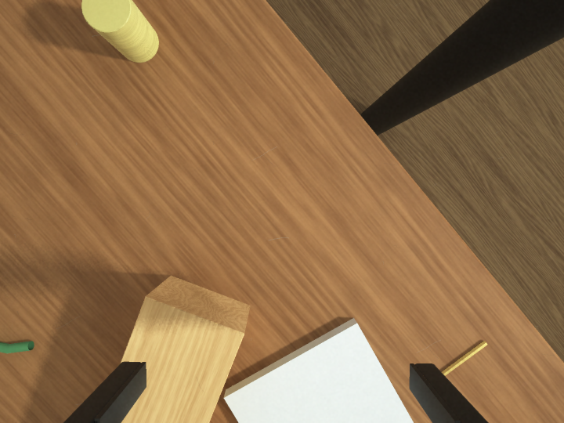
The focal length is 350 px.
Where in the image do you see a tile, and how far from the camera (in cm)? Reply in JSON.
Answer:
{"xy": [320, 385], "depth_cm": 21.2}

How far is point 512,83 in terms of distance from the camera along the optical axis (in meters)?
1.143

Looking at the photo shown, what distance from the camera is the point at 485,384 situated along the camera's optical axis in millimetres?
224

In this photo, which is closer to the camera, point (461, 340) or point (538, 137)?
point (461, 340)

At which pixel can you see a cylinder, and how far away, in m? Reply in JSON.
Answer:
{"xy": [122, 27], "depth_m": 0.167}

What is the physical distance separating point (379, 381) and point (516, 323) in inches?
3.79

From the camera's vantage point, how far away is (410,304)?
220mm

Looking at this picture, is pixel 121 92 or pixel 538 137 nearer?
pixel 121 92

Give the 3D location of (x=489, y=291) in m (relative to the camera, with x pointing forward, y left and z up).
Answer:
(0.220, -0.131, -0.051)

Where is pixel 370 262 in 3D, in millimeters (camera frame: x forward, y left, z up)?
(217, -55, -32)

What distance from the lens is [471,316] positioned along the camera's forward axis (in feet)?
0.725

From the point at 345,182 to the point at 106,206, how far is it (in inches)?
5.78

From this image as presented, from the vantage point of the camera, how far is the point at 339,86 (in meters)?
1.132

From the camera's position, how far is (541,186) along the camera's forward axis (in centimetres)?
116.6

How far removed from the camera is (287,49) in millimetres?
208

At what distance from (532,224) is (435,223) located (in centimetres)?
121.7

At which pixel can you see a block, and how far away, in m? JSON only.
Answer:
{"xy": [184, 351], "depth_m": 0.174}

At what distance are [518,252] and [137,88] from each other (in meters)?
1.336

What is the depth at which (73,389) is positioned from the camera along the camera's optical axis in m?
0.219
